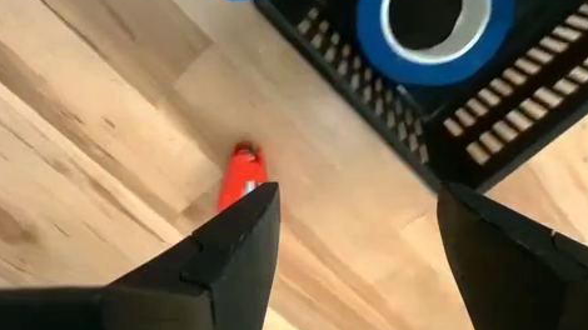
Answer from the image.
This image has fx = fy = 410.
The small red stapler at (242, 174): which way does the black bin at (355, 78) have to move to get there, right or left? -> left
Would the fingertips move past the black bin at (355, 78) with the gripper advancing 2.8 inches? Answer yes or no. -> Yes
The black bin at (355, 78) is the goal: which vertical direction on screen gets the small red stapler at (242, 174) there? -> up
